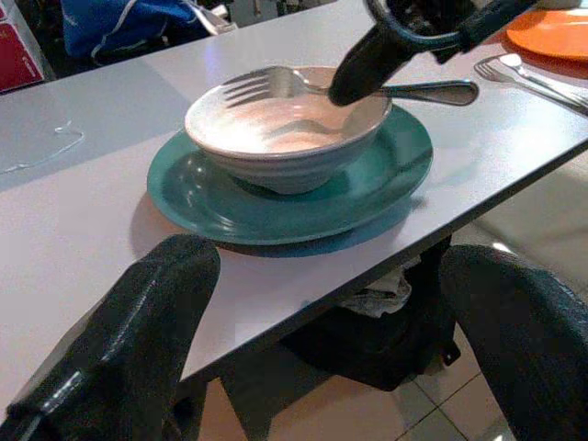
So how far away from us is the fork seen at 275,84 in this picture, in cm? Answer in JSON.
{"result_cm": 32.1}
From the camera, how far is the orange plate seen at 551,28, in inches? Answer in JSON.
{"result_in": 20.8}
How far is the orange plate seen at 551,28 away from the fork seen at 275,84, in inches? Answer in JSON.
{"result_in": 17.9}
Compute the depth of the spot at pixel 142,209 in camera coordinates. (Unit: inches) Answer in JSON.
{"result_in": 12.0}
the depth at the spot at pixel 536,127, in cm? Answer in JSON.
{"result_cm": 34.5}
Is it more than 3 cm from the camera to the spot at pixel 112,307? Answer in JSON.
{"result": true}
